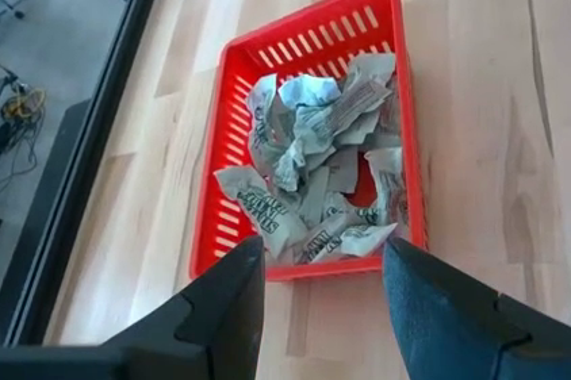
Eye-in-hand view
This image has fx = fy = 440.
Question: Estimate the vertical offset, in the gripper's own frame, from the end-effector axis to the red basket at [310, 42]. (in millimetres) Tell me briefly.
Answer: Estimate: 43 mm up.

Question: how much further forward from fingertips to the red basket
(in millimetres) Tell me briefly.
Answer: 175 mm in the pointing direction.

